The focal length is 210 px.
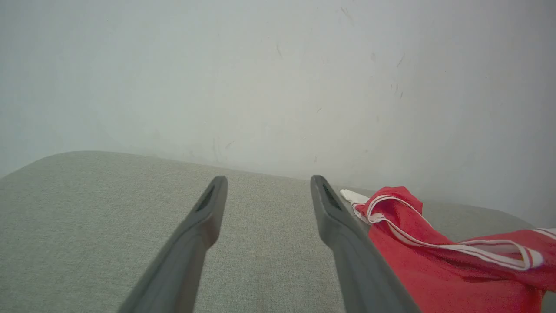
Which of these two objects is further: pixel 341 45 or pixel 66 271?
pixel 341 45

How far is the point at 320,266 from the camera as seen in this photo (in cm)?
23.3

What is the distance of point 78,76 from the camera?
17.87 inches

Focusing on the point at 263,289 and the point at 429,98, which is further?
the point at 429,98

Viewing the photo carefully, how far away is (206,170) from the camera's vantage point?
0.395 metres

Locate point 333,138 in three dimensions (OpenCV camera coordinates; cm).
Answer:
(14.5, -3.2, 53.4)

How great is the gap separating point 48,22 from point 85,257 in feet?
1.651

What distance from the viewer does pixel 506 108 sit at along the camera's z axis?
503mm

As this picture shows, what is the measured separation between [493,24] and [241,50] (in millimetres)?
540

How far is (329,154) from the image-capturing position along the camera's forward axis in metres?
0.554

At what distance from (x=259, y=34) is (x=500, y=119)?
25.04 inches

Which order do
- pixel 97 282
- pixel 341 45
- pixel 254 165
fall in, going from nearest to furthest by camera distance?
pixel 97 282, pixel 341 45, pixel 254 165

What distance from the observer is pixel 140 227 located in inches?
9.54

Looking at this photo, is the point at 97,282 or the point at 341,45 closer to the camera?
the point at 97,282

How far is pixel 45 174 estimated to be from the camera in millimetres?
306

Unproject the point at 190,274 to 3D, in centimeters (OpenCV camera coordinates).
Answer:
(-2.4, 3.6, 6.1)

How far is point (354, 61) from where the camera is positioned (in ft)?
1.488

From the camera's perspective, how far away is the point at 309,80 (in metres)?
0.470

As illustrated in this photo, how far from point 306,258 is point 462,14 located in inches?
22.17

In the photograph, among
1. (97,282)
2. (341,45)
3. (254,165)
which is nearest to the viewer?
(97,282)

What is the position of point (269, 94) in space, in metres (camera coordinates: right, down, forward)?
(-0.013, -0.128, 0.483)

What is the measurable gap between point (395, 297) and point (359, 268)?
0.011 meters

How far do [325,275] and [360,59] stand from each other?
421mm
